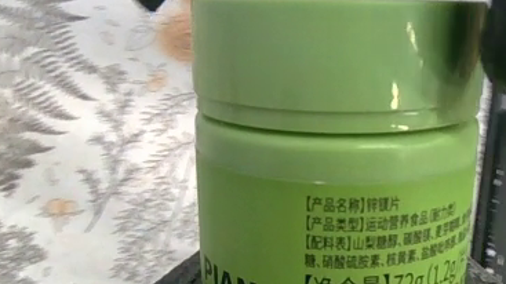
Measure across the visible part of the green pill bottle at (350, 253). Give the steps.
Physical span ≈ 4.4 cm
Edges: (201, 251), (466, 256)
Apparent span = sqrt((466 - 201)^2 + (256 - 251)^2) = 265 px
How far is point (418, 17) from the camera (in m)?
0.081
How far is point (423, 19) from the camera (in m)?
0.081
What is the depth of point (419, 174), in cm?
8.7
